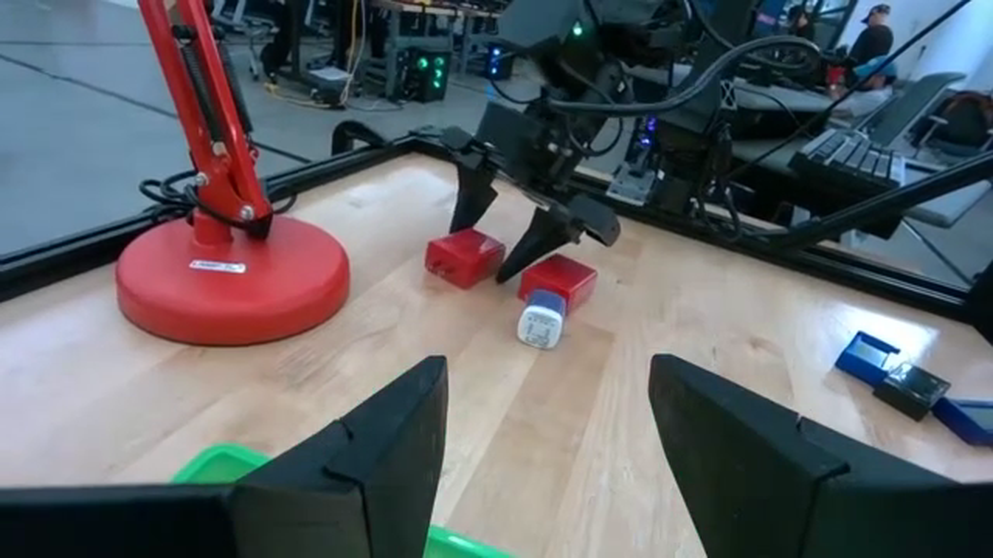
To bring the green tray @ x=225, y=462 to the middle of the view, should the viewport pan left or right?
left
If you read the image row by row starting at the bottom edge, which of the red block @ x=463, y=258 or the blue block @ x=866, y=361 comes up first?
the blue block
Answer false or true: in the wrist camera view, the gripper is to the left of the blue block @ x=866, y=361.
true
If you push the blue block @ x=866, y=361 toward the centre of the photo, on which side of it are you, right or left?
right
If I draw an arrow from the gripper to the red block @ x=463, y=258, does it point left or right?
left
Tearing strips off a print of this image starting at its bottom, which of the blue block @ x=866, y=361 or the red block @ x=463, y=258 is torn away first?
the blue block
